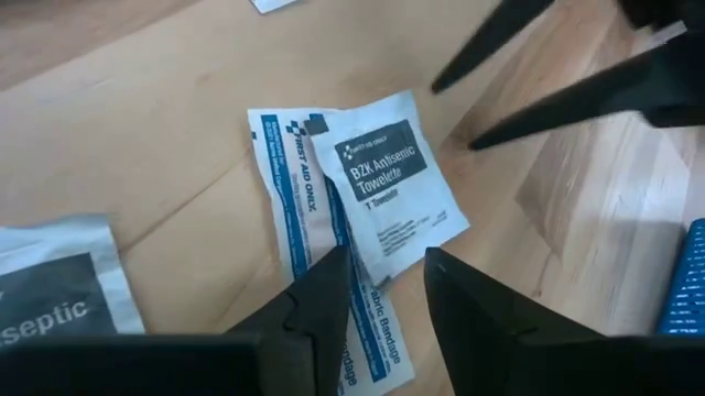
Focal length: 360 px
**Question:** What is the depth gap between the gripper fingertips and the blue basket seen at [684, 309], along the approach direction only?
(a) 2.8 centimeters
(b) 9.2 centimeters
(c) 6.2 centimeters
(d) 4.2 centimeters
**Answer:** c

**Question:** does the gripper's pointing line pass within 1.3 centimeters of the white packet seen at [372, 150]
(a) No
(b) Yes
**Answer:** a

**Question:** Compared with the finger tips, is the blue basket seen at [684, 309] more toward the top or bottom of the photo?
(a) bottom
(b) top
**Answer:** a

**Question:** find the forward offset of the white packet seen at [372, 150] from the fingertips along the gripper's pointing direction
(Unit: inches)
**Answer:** 0.7 inches

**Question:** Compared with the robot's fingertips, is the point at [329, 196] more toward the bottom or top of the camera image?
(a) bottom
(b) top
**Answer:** b

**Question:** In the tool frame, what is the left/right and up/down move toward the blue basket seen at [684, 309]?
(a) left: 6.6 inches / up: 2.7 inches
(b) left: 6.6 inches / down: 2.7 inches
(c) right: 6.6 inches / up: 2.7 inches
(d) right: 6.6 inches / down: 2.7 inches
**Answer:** d

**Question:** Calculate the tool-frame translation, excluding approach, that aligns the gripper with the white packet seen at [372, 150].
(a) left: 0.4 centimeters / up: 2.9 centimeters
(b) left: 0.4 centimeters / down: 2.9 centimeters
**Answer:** a

